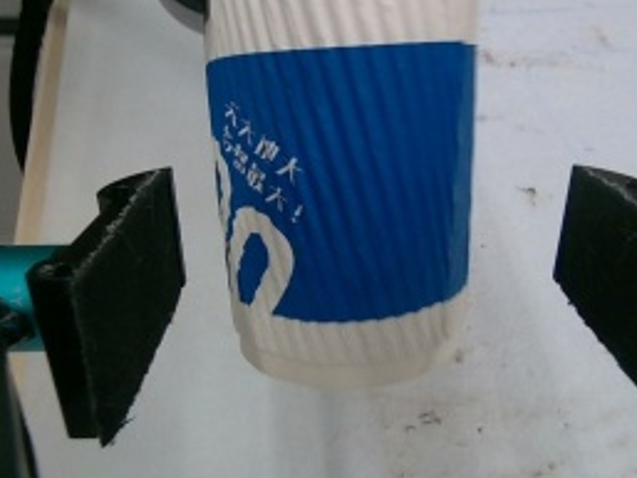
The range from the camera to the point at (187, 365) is 23cm.
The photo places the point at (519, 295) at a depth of 26cm.
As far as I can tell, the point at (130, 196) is 9cm from the camera.
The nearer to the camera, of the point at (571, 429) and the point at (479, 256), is the point at (571, 429).
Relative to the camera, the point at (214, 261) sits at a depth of 26cm.
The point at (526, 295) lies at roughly 26cm from the camera.
